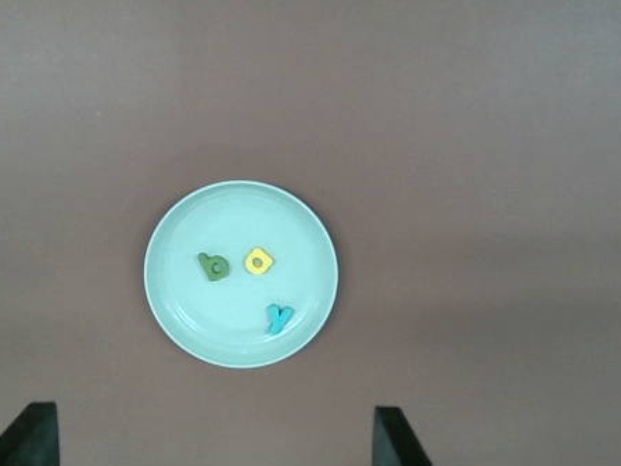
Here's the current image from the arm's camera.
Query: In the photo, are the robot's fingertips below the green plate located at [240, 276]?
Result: yes
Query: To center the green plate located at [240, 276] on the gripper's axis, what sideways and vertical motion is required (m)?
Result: left 0.002 m, down 0.044 m
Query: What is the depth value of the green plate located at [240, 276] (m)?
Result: around 0.569 m
